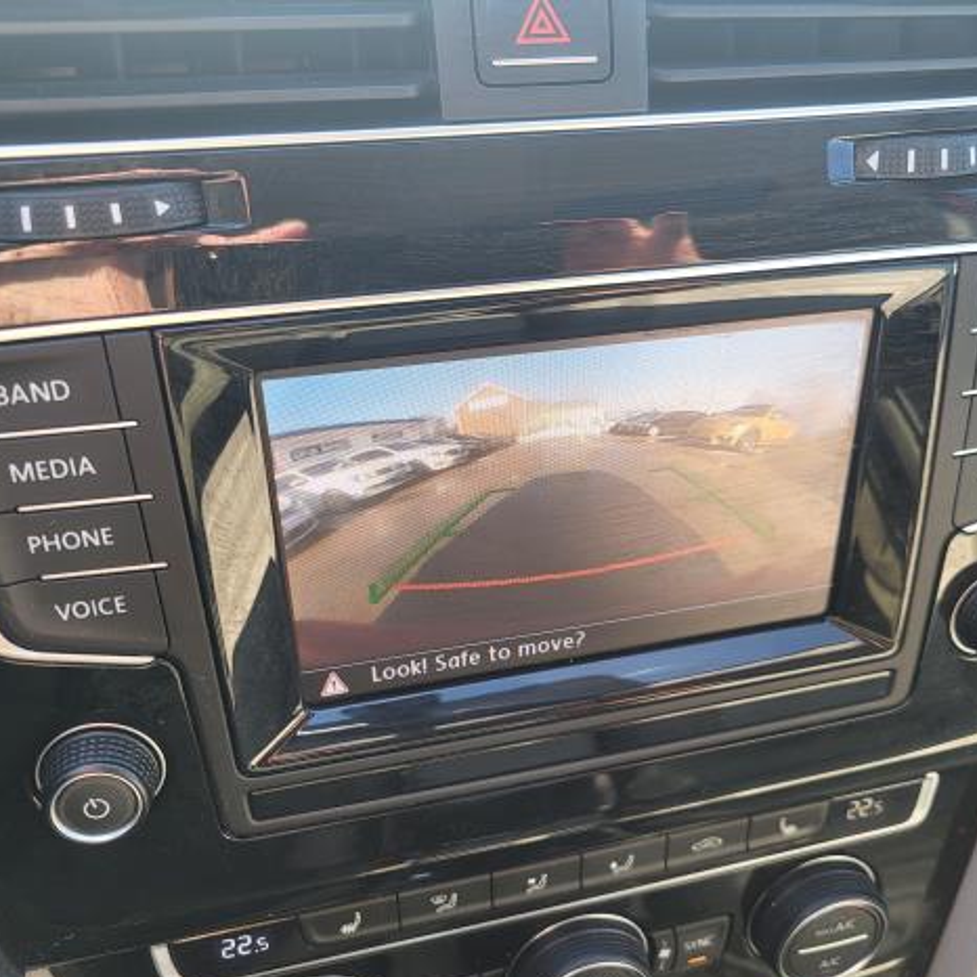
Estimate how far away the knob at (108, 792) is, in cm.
23.1
